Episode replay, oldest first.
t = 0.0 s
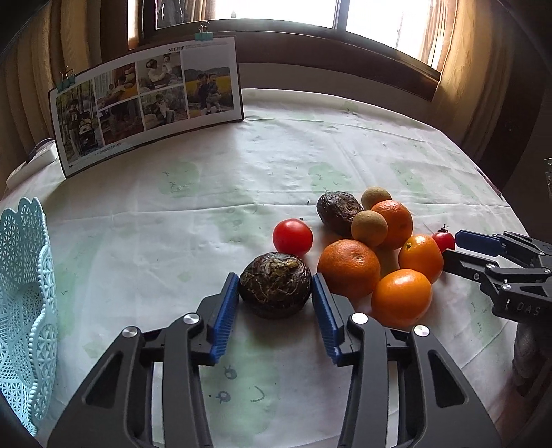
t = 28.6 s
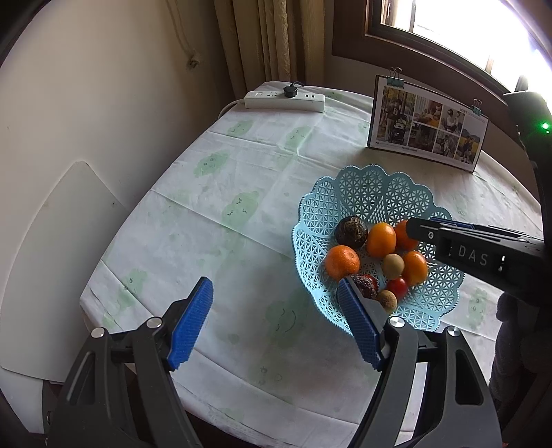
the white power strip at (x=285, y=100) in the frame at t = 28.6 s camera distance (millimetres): 420
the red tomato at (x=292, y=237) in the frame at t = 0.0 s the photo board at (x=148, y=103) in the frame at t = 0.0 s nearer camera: red tomato
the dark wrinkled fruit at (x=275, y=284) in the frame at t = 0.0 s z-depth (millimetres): 109
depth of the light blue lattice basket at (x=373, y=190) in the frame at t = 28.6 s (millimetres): 267
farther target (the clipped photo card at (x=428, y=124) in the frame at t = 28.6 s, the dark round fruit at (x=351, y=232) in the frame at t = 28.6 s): clipped photo card
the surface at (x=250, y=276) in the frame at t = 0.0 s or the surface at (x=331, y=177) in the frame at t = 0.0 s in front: surface at (x=250, y=276) in the frame at t = 0.0 s
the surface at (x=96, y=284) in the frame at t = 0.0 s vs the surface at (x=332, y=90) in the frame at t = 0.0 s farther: surface at (x=332, y=90) in the frame at t = 0.0 s
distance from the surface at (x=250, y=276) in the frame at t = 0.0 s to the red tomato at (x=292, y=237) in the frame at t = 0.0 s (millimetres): 38
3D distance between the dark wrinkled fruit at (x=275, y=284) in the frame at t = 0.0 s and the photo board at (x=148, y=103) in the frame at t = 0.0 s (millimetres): 283
